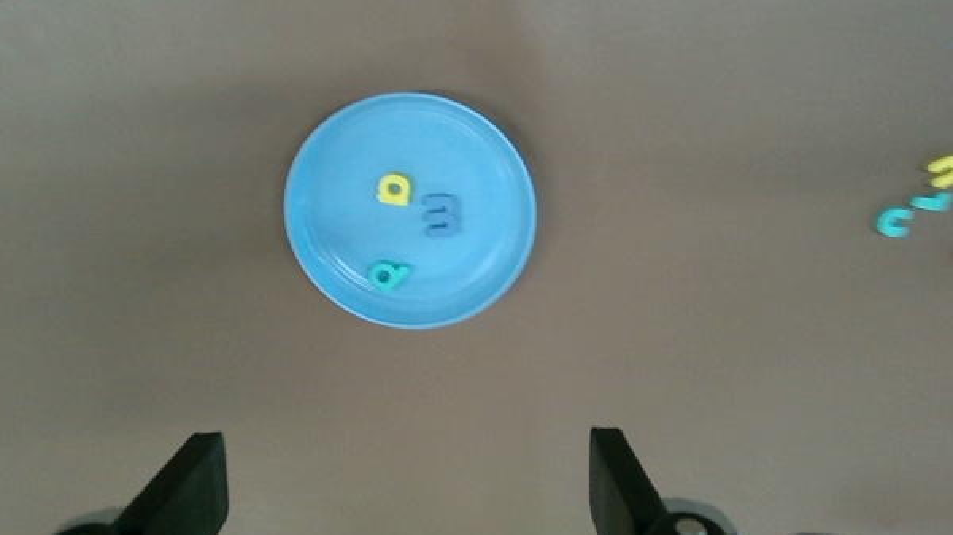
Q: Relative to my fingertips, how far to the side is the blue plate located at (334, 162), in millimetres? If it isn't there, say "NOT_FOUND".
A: 82 mm left.
